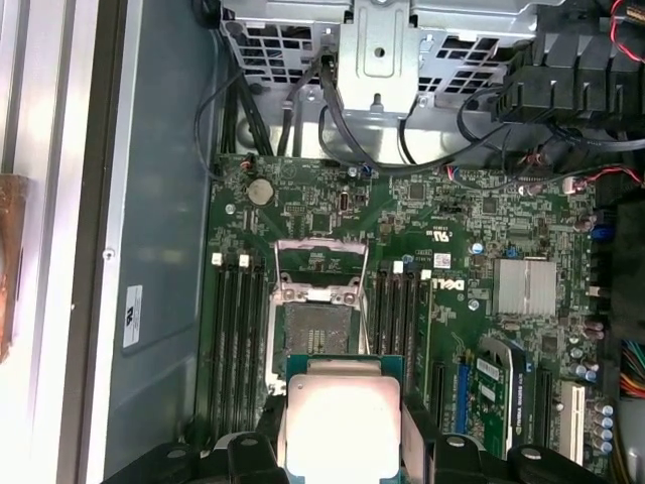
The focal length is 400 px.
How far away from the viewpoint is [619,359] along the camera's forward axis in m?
0.29

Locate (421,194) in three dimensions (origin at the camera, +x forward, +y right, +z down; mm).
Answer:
(316, 80, -41)

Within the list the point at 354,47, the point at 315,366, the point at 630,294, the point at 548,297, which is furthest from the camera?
the point at 548,297

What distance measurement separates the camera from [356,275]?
312 mm

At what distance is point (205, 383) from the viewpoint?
0.31 metres

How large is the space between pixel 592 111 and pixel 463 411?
225 millimetres

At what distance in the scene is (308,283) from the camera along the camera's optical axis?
0.30 metres

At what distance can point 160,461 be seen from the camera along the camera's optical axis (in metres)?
0.10

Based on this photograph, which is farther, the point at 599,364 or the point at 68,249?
the point at 68,249

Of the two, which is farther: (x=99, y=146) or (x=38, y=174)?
(x=38, y=174)

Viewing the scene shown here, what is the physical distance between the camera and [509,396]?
241mm

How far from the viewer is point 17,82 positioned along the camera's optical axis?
0.34 meters

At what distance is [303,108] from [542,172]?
19.8cm

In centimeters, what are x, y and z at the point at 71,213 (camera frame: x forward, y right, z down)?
(33.7, -21.2, -2.8)

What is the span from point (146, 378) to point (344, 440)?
13.1 centimetres

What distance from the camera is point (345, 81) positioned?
0.775ft

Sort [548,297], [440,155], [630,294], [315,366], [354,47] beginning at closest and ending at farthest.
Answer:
[315,366] < [354,47] < [630,294] < [548,297] < [440,155]

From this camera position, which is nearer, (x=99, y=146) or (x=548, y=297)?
(x=99, y=146)

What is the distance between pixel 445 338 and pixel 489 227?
0.307 feet

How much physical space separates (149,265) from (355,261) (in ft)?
0.51

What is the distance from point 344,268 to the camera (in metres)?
0.31

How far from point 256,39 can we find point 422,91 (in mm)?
141

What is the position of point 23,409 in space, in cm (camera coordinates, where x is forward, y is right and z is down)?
(33.1, -24.8, 13.7)
